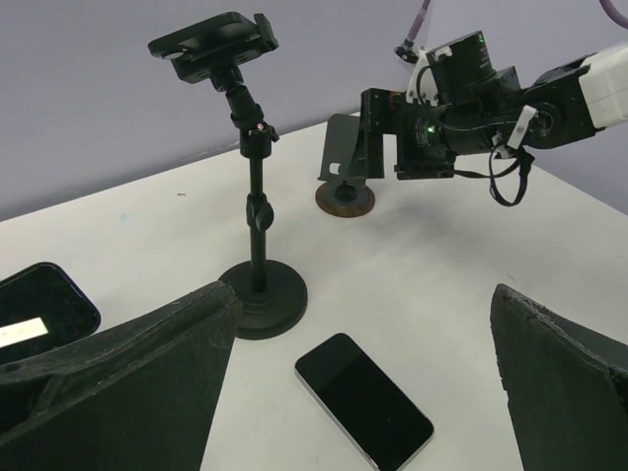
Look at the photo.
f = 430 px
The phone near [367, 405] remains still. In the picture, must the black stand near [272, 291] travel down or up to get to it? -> down
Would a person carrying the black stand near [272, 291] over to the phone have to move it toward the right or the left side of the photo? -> right
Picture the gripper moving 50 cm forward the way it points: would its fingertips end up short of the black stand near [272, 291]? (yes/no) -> no
